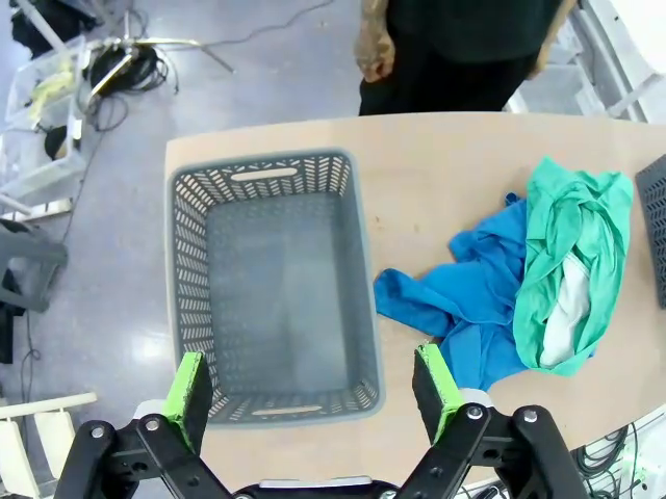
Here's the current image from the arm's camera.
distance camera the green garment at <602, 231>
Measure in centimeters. about 39.8 cm
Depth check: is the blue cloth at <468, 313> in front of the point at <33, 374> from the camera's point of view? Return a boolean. true
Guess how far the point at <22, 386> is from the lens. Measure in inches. about 49.8 in
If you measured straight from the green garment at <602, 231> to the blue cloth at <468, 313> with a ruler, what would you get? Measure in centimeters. about 21.1 cm
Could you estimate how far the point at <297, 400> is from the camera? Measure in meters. about 0.453 m
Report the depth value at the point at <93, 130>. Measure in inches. about 58.5 in
